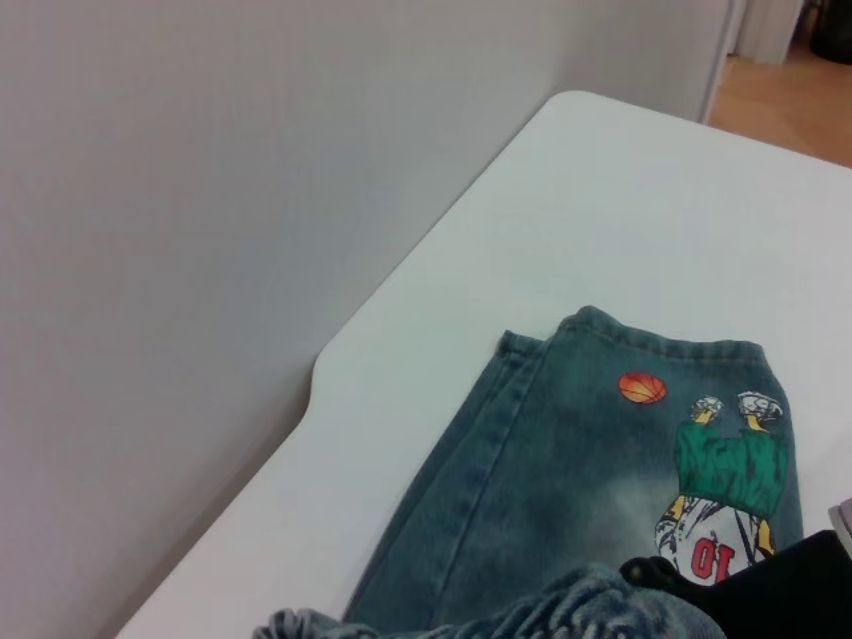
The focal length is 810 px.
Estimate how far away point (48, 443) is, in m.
0.359
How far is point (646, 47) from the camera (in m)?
0.960
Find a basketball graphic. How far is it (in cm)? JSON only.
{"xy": [640, 386], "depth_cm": 51.5}
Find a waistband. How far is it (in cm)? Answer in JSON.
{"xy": [590, 318], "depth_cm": 55.7}
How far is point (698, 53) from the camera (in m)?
1.228
